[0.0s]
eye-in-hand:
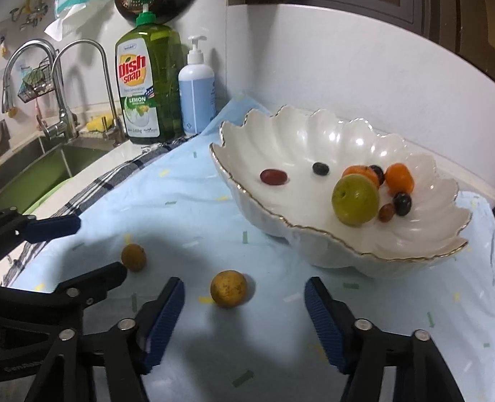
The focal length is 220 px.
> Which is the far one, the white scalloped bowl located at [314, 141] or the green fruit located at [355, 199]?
The white scalloped bowl.
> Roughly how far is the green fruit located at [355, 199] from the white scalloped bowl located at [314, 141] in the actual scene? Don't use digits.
Sixteen centimetres.
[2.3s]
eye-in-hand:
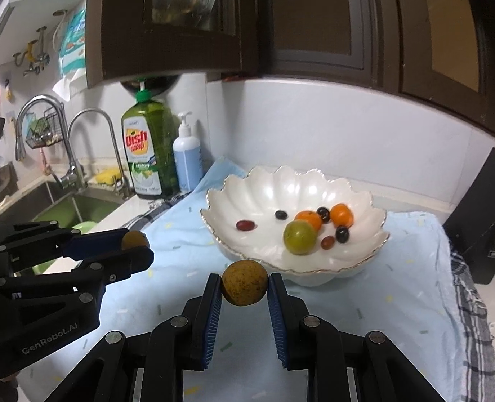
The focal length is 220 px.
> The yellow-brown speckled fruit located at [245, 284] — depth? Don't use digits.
Eleven centimetres.
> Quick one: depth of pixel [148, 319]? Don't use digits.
Twenty-two centimetres.
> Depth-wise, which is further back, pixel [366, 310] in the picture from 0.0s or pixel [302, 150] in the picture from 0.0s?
Pixel [302, 150] in the picture from 0.0s.
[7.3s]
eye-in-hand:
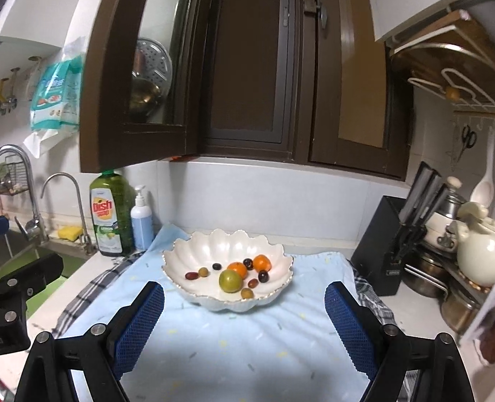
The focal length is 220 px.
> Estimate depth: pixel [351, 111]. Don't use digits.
Fifty-eight centimetres.
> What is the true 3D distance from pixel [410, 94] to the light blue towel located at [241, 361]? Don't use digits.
Eighty-six centimetres.
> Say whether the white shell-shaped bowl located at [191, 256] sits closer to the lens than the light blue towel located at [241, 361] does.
No.
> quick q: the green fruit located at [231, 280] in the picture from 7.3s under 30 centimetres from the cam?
No.
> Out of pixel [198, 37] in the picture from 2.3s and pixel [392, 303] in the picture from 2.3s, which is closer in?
Pixel [392, 303] in the picture from 2.3s.
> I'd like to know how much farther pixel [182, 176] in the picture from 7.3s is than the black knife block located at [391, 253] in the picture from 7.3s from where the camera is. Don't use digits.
Fifteen centimetres.
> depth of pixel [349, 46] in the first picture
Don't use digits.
Twenty-five centimetres.
